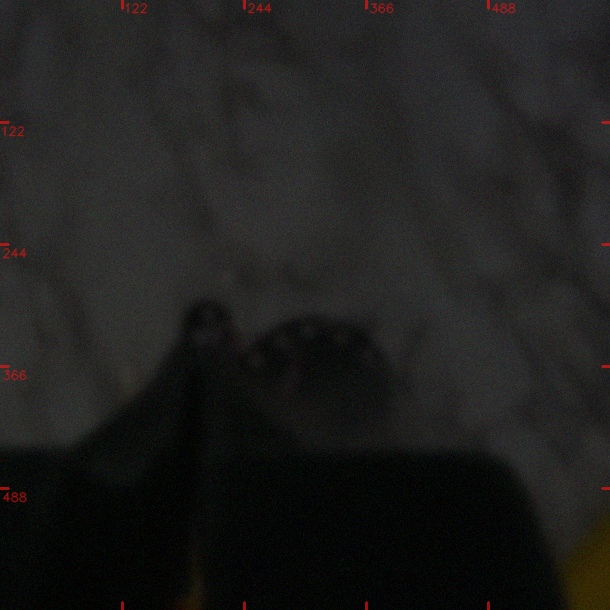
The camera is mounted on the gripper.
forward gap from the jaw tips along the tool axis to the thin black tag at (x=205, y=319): 2 inches
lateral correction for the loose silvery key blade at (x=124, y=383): left
